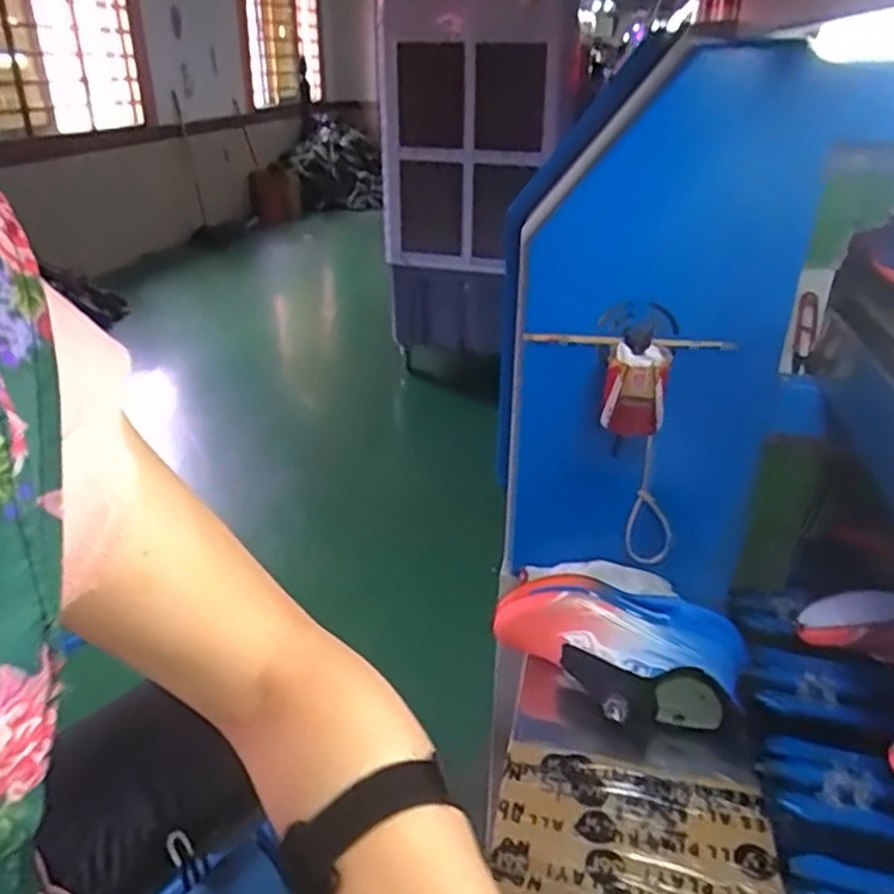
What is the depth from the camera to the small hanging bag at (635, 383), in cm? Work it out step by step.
Opposite edges: (651, 343), (637, 437)
Actual size parallel to the image plane ≈ 10.2 cm
Size in the image = √((651 - 637)² + (437 - 343)²) = 95 px
Focal length ≈ 750 px
Distance from the camera = focal length × actual size / size in the image = 750 × 10.2 / 95 = 80.5 cm
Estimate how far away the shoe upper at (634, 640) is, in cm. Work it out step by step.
Opposite edges: (502, 597), (741, 671)
Actual size parallel to the image plane ≈ 27.3 cm
Size in the image = √((741 - 502)² + (671 - 597)²) = 250 px
Distance from the camera = focal length × actual size / size in the image = 750 × 27.3 / 250 = 81.9 cm
